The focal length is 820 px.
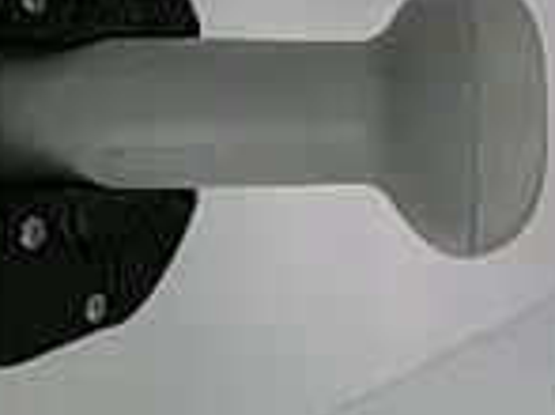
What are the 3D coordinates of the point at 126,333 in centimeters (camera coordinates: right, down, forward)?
(-5.6, 4.8, 34.6)

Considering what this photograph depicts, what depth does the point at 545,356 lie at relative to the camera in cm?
61.1

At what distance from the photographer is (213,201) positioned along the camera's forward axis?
1.147ft

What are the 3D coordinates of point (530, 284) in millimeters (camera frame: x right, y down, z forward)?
(156, 49, 498)

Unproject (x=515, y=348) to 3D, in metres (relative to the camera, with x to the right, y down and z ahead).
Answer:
(0.169, 0.102, 0.578)

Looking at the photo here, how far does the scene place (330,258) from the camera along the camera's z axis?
1.298ft

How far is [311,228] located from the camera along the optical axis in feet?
1.25

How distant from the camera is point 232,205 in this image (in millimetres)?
355

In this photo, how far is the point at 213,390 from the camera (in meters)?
0.38

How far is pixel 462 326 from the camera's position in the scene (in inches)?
18.47

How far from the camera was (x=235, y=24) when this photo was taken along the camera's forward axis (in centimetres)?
33.1

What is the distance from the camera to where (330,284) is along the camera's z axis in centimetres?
40.1

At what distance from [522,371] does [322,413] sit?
229 mm
